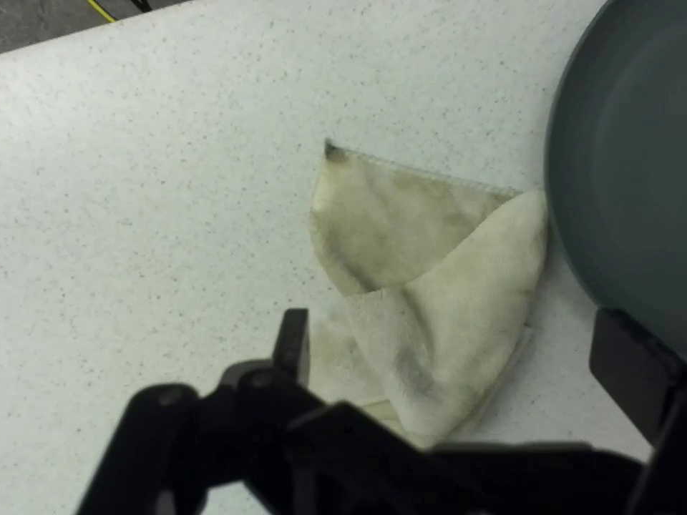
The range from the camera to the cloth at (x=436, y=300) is 0.320 meters.
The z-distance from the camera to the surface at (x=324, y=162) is 0.320 meters.
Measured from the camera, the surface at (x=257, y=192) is 0.331 meters away.
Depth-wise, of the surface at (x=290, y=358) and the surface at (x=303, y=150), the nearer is the surface at (x=290, y=358).
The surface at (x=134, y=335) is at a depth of 0.352 meters.
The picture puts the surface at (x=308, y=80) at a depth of 0.317 meters.
